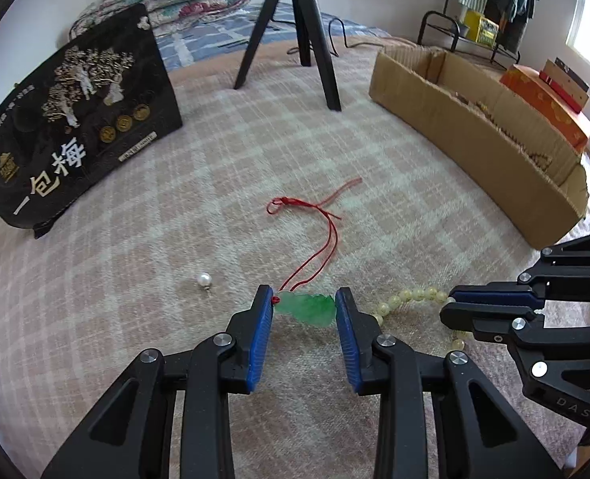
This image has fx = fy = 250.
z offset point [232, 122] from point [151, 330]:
9.2 cm
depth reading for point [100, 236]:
15.8 cm
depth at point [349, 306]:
10.2 cm
